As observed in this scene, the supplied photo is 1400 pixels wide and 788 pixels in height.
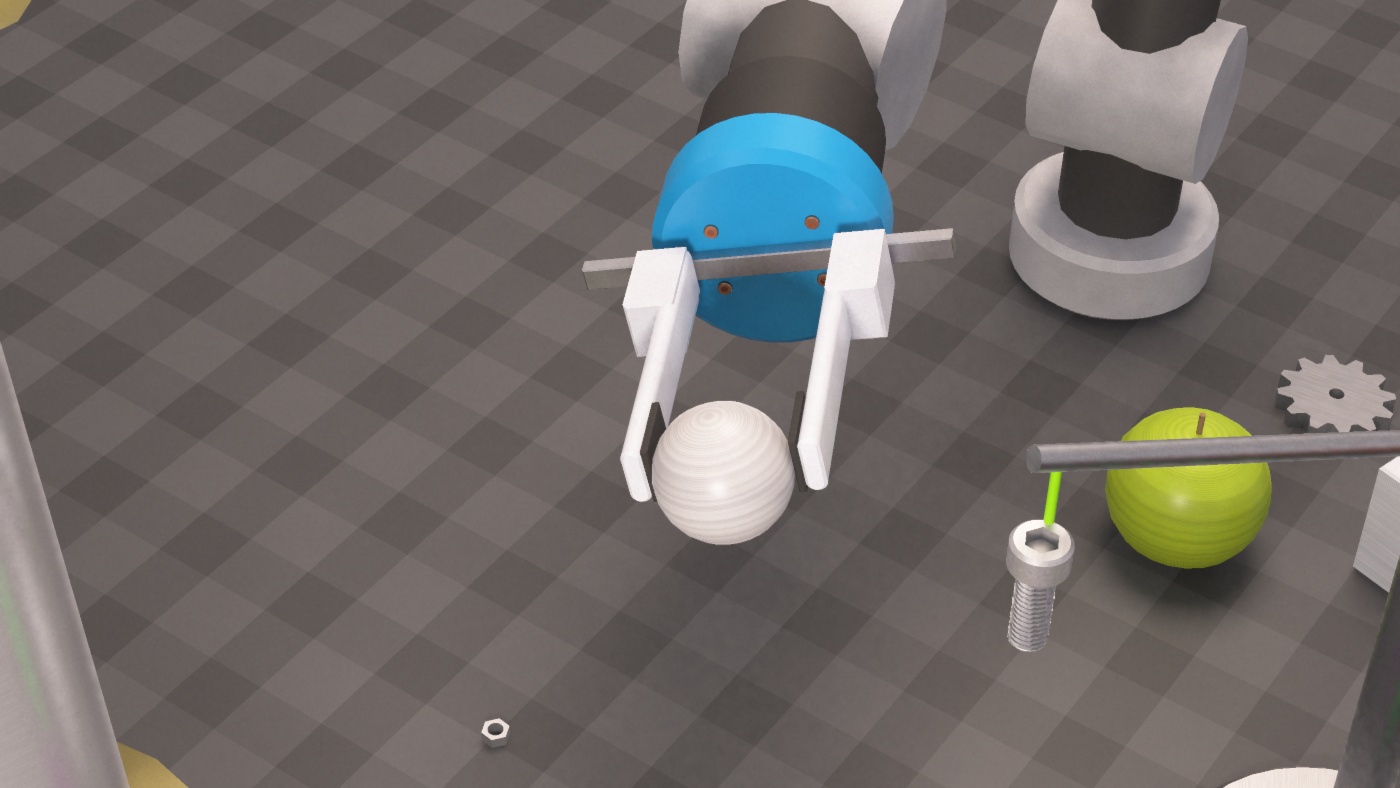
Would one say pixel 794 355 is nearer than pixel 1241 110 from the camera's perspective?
Yes

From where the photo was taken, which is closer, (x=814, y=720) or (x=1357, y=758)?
(x=1357, y=758)

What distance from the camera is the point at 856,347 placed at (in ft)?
3.890

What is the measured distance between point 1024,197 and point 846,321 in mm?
402

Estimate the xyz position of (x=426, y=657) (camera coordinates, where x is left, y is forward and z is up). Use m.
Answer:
(0.109, 1.044, -0.105)

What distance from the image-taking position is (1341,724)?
1026 mm

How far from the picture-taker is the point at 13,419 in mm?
594

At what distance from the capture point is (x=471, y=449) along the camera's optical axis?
1132 millimetres

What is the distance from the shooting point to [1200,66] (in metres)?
1.123

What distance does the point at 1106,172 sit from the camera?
116.9 centimetres

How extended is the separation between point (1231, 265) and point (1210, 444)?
50.1 centimetres

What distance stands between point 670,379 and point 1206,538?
1.037 ft

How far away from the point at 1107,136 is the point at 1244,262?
128mm

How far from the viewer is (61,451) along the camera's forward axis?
112.6cm

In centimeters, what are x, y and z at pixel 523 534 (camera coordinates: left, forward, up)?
(7.4, 109.5, -5.9)

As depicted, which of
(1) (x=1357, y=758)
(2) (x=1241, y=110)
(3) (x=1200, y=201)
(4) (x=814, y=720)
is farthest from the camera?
(2) (x=1241, y=110)

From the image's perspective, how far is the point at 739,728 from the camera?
1019mm

